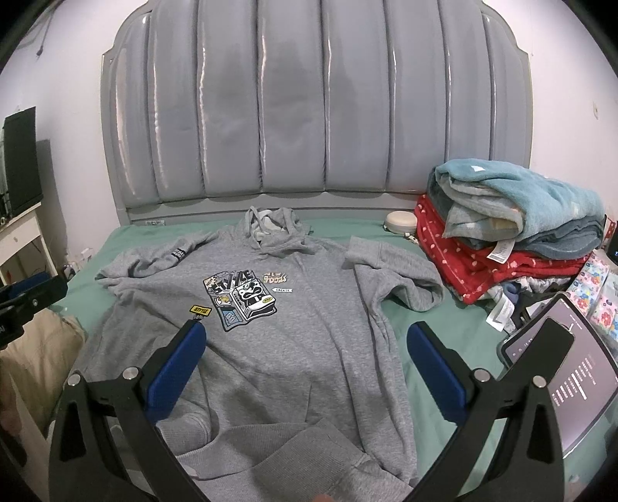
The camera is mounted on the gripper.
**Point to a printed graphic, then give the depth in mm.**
<241, 295>, 409 millimeters

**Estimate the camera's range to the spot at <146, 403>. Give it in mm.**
~56 millimeters

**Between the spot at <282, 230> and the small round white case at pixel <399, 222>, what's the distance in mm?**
~301 millimeters

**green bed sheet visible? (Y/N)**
Y

